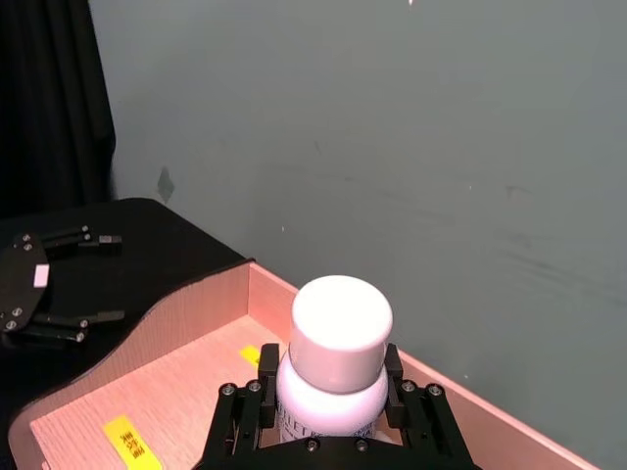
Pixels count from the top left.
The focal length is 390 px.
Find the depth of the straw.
I'd need a view that shows the straw, and this one doesn't.
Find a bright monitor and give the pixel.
I can't spot any bright monitor.
How much depth separates the point at (56, 424) from the point at (23, 243)?
63 mm
Any cap in view? Write 1 for yes and 0 for no.
1
Need depth of the point at (311, 253) from the camera.
522 mm
